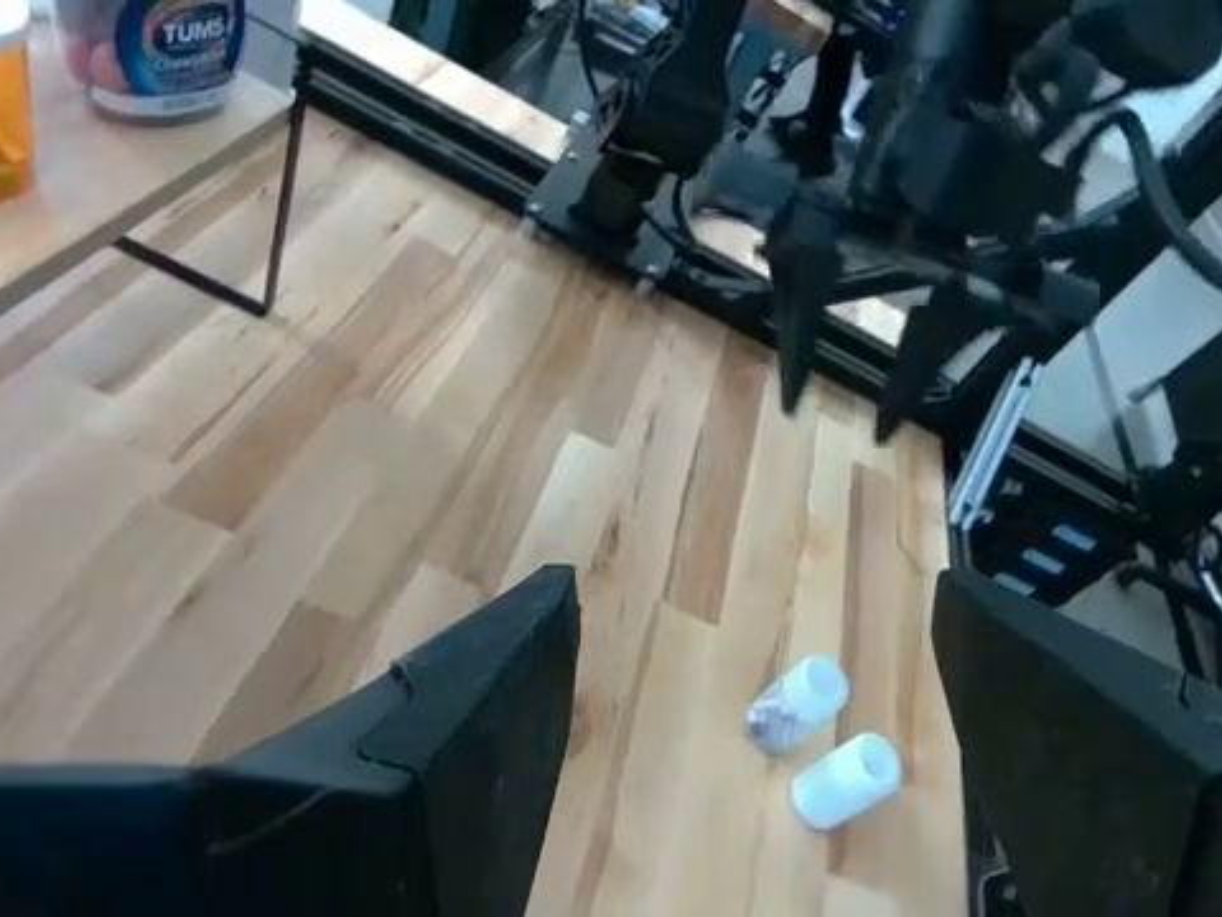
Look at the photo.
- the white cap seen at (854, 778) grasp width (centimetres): 3.4
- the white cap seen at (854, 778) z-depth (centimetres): 42.2
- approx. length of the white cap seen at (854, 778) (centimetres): 6.3
